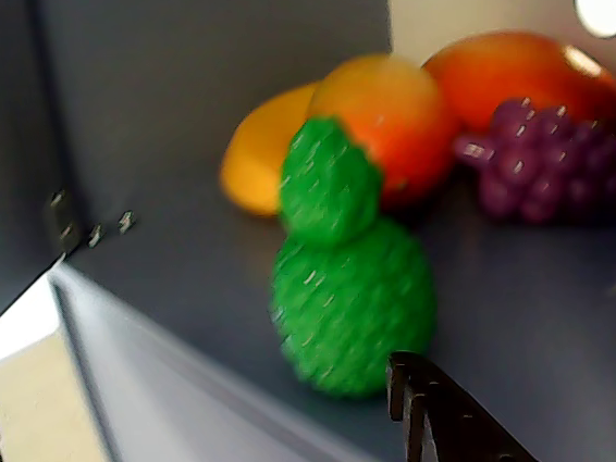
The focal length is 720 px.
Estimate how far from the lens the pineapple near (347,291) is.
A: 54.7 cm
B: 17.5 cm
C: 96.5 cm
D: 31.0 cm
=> B
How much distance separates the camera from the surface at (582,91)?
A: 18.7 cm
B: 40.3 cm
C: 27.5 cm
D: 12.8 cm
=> C
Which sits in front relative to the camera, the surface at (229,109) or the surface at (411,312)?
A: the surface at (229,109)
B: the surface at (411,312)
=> B
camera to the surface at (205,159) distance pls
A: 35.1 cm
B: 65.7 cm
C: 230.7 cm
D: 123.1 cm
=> A
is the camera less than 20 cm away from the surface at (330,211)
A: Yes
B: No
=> A
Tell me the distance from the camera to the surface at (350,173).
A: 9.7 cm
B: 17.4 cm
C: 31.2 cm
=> B
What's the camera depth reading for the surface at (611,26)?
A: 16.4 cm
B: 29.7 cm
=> B
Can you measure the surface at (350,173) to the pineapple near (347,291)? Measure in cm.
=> 2.9 cm.
